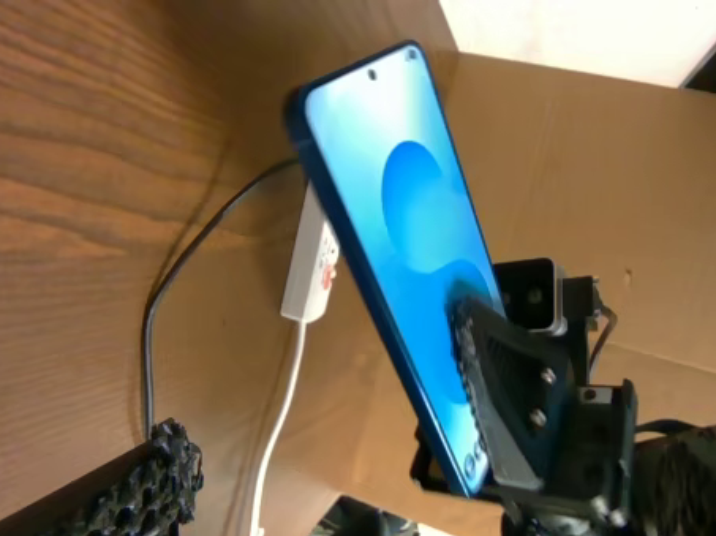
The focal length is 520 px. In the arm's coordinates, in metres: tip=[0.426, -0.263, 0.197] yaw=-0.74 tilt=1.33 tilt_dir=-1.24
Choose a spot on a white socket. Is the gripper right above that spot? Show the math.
White socket: at (312, 261)
Spot straight below the gripper: left of the image
Gap right in the image ≈ 0.225 m
Gap up in the image ≈ -0.270 m
Image right, in the arm's axes = (cos(yaw), sin(yaw)) = (cos(-0.74), sin(-0.74)) = (0.738, -0.674)
Image up, in the arm's axes = (-sin(yaw), cos(yaw)) = (0.674, 0.738)
Move = gap right × image right + gap up × image up = 0.225 × (0.738, -0.674) + (-0.270) × (0.674, 0.738) = (-0.016, -0.351) m
New position = tip + move = (0.426, -0.263) + (-0.016, -0.351) = (0.410, -0.614) m
Distance to move = √((-0.016)² + (-0.351)²) = 0.351 m
Lined up (within 0.02 m)? 0.351 ≥ 0.02, so no
